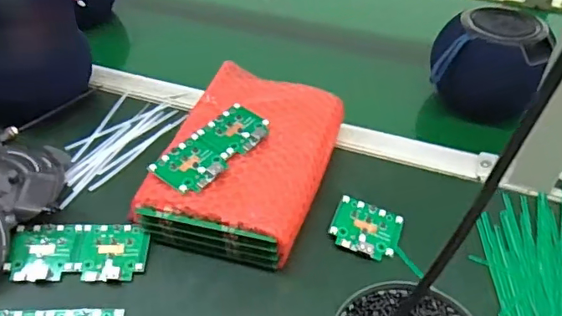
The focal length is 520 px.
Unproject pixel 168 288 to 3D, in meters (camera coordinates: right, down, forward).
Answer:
(-0.093, 0.108, 0.428)

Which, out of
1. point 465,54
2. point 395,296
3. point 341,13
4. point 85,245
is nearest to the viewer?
point 395,296

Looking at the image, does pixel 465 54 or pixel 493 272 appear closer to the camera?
pixel 493 272

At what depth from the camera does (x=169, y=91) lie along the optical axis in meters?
0.632

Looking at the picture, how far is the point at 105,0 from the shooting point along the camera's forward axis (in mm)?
779

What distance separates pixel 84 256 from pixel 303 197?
19.2 centimetres

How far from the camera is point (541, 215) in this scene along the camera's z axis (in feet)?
1.592

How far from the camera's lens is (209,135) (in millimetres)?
485

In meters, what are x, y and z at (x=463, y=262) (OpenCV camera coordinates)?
(0.158, 0.091, 0.448)

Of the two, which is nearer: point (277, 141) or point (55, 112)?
point (277, 141)

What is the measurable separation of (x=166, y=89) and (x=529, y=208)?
42.3 cm

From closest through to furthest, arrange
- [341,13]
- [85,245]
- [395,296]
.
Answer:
[395,296] < [85,245] < [341,13]

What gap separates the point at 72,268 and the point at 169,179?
10.9 cm

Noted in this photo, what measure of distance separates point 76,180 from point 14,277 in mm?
116

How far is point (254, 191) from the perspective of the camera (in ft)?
1.430

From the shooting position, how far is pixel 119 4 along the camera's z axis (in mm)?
803

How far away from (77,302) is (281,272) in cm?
16.5

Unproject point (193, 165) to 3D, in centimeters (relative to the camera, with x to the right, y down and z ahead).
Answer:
(-7.7, 0.7, 45.6)

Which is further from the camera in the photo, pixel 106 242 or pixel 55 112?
pixel 55 112

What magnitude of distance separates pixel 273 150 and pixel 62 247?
20.1 cm

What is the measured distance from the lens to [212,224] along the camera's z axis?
0.426 metres

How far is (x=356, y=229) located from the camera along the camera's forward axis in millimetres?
463

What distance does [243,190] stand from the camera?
1.433 feet
